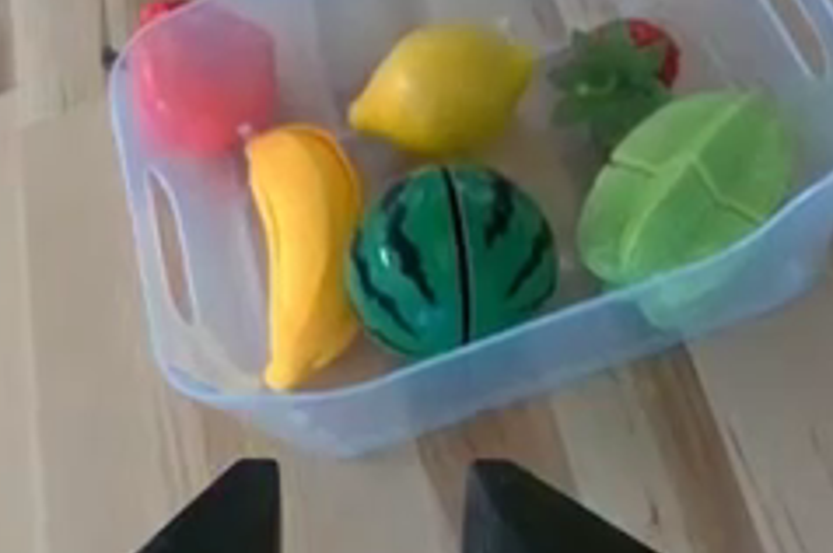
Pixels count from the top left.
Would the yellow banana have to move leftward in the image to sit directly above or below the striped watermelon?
no
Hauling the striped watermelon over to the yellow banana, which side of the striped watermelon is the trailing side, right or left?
right
